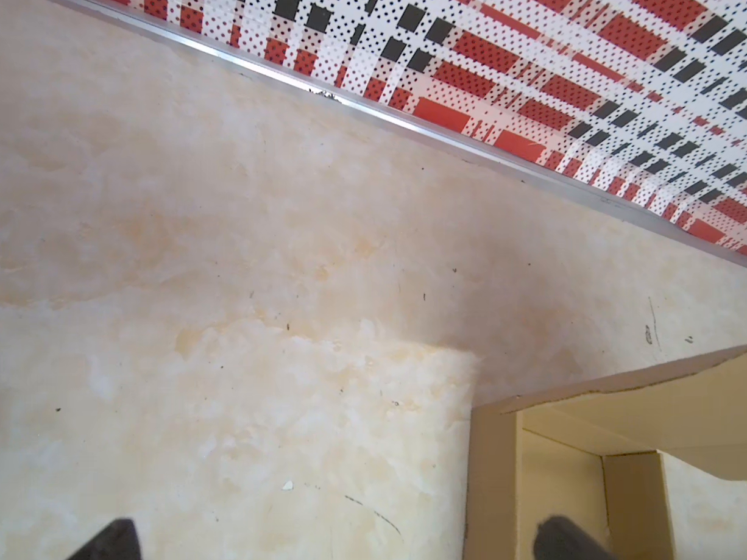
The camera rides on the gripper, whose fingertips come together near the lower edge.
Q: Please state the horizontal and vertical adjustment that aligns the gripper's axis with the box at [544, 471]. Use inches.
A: 7 in to the right, then 7 in down
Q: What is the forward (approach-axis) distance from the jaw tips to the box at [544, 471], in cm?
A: 19 cm
